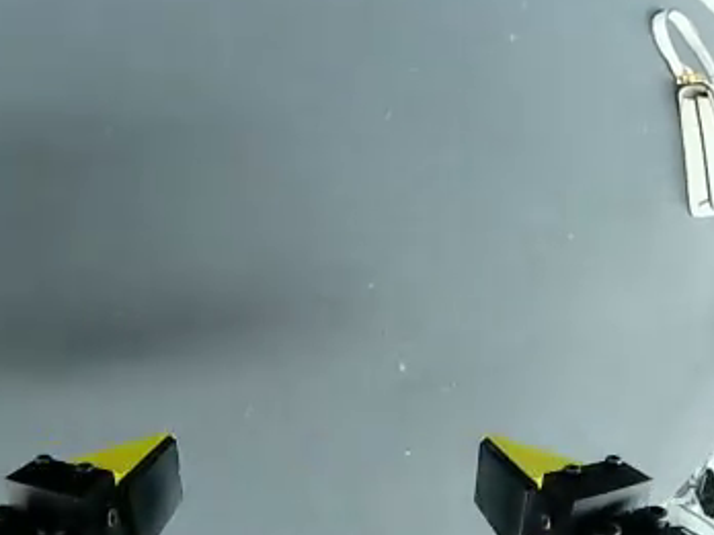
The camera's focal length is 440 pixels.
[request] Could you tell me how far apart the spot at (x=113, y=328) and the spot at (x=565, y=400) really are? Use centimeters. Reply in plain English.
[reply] Close to 30.1 cm.
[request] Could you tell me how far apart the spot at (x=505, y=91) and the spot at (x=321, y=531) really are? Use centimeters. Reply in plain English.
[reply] Close to 29.4 cm.
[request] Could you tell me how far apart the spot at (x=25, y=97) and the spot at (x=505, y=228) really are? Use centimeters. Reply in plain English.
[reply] Close to 27.5 cm.
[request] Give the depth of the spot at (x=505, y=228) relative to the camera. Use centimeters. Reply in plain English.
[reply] Looks like 25.4 cm.
